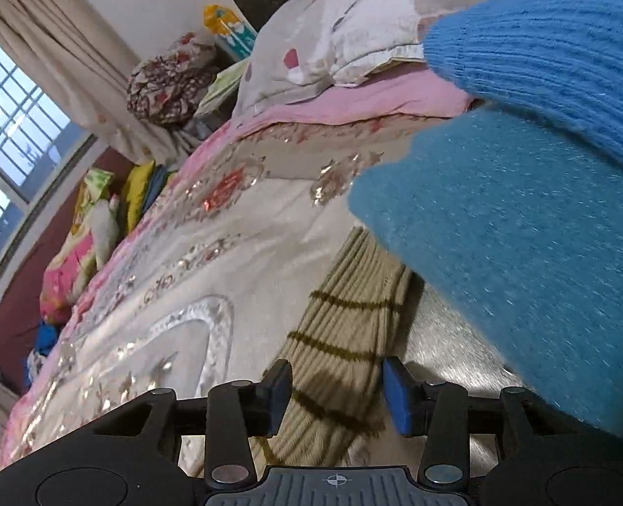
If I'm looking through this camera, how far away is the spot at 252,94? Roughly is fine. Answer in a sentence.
I'd say 63 cm.
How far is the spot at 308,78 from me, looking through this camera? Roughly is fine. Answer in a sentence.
It's 48 cm away.
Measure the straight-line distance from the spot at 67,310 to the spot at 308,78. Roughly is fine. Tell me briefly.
Looks like 157 cm.
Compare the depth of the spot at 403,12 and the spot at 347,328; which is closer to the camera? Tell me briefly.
Closer: the spot at 347,328
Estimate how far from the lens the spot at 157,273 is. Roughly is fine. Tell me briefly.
Estimated at 51 cm.
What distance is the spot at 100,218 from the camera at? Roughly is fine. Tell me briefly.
Somewhere near 145 cm.
